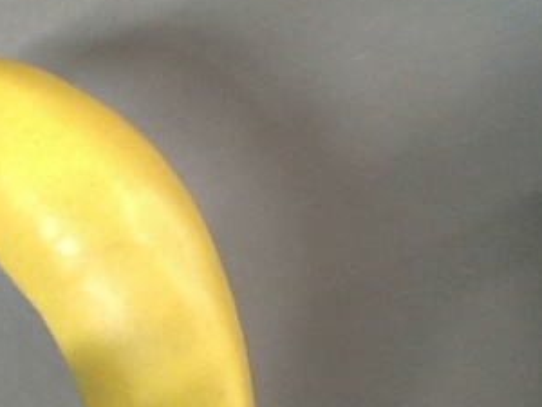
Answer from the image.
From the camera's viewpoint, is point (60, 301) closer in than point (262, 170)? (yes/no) Yes.
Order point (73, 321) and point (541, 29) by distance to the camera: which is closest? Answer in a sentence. Point (73, 321) is closest.
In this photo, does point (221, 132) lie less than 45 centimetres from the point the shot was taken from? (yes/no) Yes.
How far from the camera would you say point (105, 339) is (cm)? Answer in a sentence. It's roughly 12.5 centimetres from the lens.
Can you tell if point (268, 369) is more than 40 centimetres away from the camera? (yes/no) No.
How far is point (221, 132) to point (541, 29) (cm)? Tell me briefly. Just about 10.7 centimetres.
